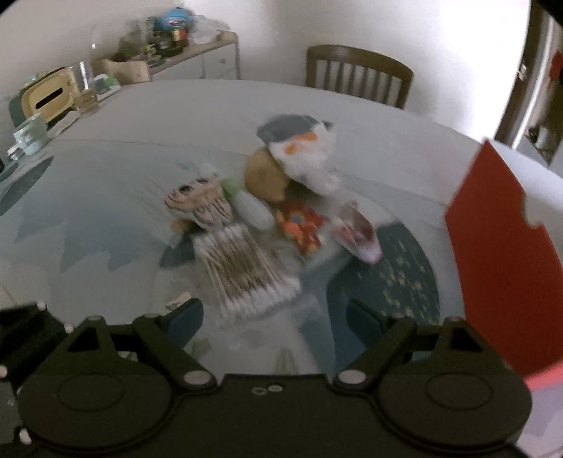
ok so the red box located at (500, 254) and point (311, 145), which one is further away from the camera in this shot

Point (311, 145).

Quick one: depth of the cotton swabs located at (243, 271)? Roughly is fine.

The camera is 0.18 meters from the cotton swabs located at (243, 271).

Give me the depth of point (223, 373). Roughly is fine.

Maybe 0.16 meters.

Distance from camera: which is greater, point (372, 147) or point (430, 271)?

I think point (372, 147).

quick check: point (498, 276) or point (100, 319) closer to cam?

Point (100, 319).

From the camera's point of view, is point (336, 235) more than 0.14 meters away? (Y/N)

Y.

how far is it the cotton swabs located at (243, 271) to the red box located at (500, 254)
Roughly is fine.

roughly 0.20 meters

